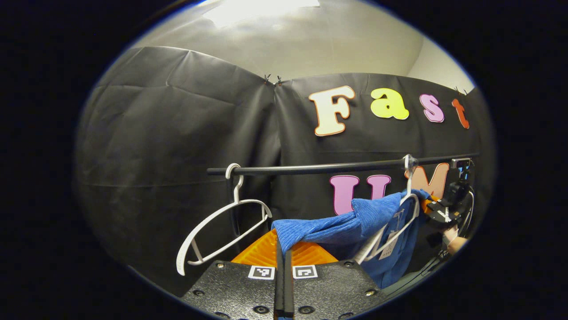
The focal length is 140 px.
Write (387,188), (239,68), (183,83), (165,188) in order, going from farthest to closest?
(239,68) → (387,188) → (183,83) → (165,188)

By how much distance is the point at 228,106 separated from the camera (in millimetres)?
573

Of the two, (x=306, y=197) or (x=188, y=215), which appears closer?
(x=188, y=215)

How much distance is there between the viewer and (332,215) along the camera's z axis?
2.087ft

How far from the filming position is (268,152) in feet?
2.50

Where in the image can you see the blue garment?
(337,224)

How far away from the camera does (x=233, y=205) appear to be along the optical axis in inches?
10.08

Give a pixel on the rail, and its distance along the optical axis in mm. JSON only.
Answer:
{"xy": [310, 169], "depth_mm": 244}

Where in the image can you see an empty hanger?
(222,226)

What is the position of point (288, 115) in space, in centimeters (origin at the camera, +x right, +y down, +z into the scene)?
(2.9, -34.3, 87.0)

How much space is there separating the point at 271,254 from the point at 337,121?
775mm

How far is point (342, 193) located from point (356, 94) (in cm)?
64.2

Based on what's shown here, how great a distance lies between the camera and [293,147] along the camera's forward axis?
32.19 inches

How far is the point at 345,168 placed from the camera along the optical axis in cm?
23.3

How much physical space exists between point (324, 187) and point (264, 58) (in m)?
1.40

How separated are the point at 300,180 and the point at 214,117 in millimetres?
553

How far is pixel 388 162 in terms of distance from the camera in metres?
0.22

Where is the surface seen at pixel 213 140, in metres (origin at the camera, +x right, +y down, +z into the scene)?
(-0.271, -0.096, 0.493)

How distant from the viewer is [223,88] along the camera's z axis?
0.55 metres

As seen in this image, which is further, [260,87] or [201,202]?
[260,87]
